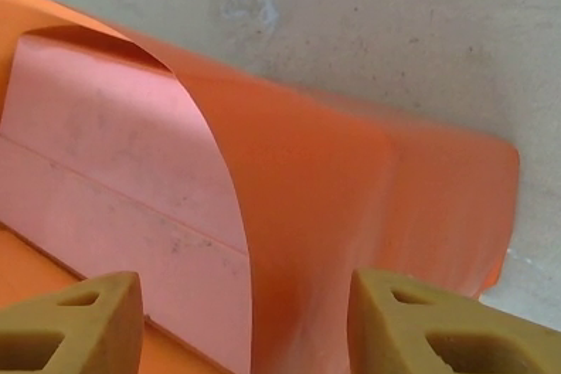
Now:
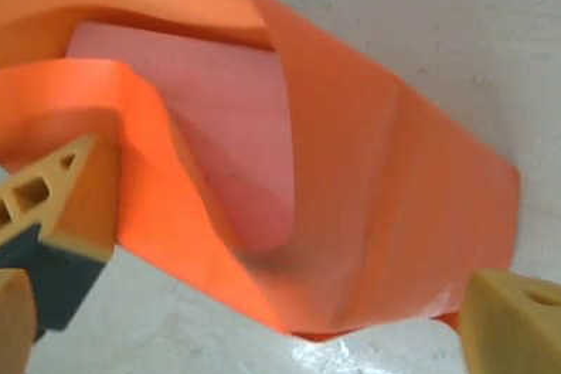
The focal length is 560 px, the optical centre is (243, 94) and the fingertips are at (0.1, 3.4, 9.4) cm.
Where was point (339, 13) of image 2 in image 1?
out of view
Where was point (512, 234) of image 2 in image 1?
[510, 217]
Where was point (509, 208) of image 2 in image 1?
[508, 192]
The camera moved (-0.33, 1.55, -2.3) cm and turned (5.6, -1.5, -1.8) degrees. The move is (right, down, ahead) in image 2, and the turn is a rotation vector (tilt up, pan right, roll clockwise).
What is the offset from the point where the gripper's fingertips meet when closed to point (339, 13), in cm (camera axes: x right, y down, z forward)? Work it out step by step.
Same point in image 1: out of view, so can't triangulate
Depth by eye ≈ 32.5 cm
Right of the camera = (x - centre x) · depth / focal length = (339 - 243) · 32.5 / 560 = 5.6 cm
Down from the camera = (y - centre y) · depth / focal length = (13 - 94) · 32.5 / 560 = -4.7 cm
Offset = (right, down, depth) - fingertips = (5.6, -4.7, 32.5) - (0.1, 3.4, 9.4) = (5.5, -8.1, 23.1) cm
Between the fingers? no
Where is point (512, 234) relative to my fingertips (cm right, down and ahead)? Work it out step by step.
Same point in image 1: (510, 217)
Lens distortion: small
Corrected for the turn = (510, 217) rotated by (-5.6, 1.5, 1.8) degrees = (531, 287)
Disparity in y = 287 - 234 = 53 px
Pixels from centre = 287 - 94 = 193 px
Depth = (focal length · move down - pixels from centre · move ahead) / disparity = (560 · 1.55 - 193 · (-2.3)) / 53 = (868 - (-443.9)) / 53 = 1311.9 / 53 = 24.8 cm
Right of the camera = (x - centre x) · depth / focal length = (512 - 243) · 24.8 / 560 = 11.9 cm
Down from the camera = (y - centre y) · depth / focal length = (234 - 94) · 24.8 / 560 = 6.2 cm
Offset = (right, down, depth) - fingertips = (11.9, 6.2, 24.8) - (0.1, 3.4, 9.4) = (11.8, 2.8, 15.4) cm
Between the fingers? no
